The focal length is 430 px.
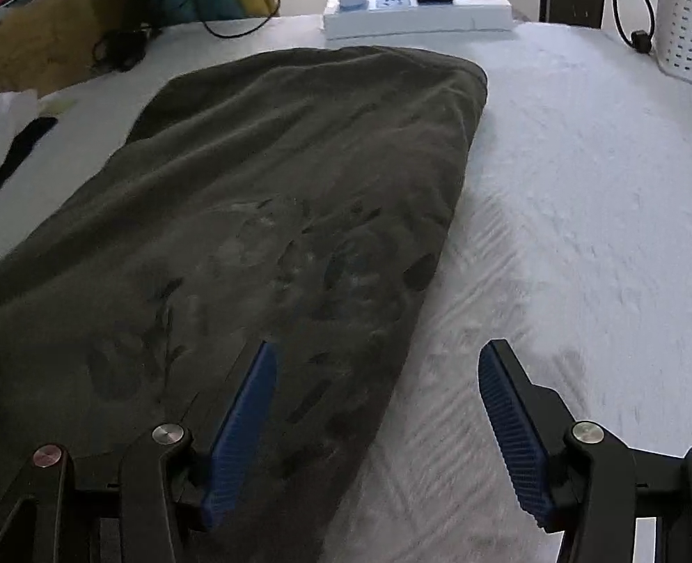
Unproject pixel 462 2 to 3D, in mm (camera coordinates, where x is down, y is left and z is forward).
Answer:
(-267, -110, 340)

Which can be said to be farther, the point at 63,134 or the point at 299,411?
the point at 63,134

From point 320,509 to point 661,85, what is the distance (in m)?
0.384

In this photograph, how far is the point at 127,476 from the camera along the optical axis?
6.7cm

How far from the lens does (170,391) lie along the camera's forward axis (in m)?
0.157

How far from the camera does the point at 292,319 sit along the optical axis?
168 millimetres

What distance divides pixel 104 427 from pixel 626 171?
0.981 feet

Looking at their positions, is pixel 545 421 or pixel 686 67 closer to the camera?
pixel 545 421

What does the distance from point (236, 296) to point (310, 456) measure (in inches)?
2.88

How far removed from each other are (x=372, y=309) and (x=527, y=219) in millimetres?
99

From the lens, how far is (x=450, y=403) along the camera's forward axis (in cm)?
15.7

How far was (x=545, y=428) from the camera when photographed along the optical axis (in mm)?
82

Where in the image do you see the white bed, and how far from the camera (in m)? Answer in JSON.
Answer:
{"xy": [659, 251], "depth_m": 0.174}

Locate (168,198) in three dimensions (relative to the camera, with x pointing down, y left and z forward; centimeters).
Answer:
(-4.5, 10.0, 22.4)

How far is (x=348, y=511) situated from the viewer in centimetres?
13.9

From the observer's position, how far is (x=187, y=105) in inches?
11.23

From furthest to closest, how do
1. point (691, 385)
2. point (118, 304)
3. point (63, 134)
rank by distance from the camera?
point (63, 134) > point (118, 304) > point (691, 385)

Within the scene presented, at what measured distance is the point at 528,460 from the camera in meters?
0.082
